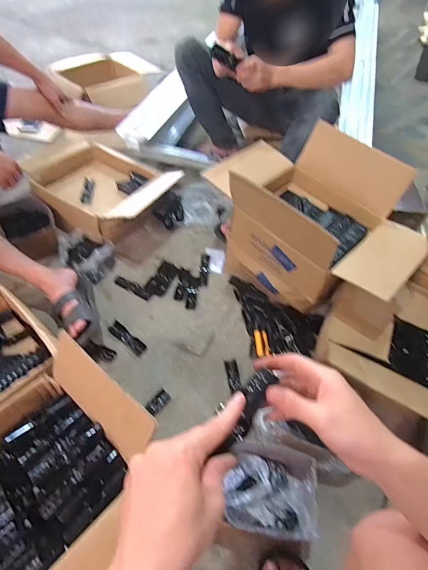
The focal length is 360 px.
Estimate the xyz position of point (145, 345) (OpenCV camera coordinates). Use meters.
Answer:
(-0.183, 0.161, 0.961)

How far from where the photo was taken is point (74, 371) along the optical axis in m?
0.684

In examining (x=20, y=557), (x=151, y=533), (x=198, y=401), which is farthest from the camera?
(x=198, y=401)

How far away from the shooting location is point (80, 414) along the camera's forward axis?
714 millimetres

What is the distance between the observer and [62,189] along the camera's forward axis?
1213 millimetres

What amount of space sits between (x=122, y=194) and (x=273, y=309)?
0.657m

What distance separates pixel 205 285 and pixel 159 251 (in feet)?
0.671

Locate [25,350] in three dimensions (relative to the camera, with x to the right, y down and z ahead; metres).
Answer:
(-0.447, 0.157, 0.856)

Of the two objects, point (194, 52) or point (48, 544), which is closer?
point (48, 544)

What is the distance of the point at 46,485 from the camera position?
59.9cm

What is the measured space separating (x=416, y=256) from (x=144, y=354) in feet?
2.336

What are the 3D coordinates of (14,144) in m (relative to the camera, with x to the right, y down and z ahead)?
(-0.757, -0.534, 1.367)

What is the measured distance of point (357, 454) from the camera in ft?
1.124

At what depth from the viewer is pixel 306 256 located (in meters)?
0.851

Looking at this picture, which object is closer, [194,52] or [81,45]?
[194,52]

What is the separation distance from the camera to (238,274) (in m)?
1.100

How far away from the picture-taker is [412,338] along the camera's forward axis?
0.875m

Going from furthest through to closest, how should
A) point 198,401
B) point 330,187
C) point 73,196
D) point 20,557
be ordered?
point 73,196 → point 330,187 → point 198,401 → point 20,557

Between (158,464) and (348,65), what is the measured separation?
1.161 meters

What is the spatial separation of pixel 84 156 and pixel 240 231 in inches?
26.78

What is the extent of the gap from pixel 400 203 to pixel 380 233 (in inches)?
19.87

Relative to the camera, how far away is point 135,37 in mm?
2311

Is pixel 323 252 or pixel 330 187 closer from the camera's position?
pixel 323 252
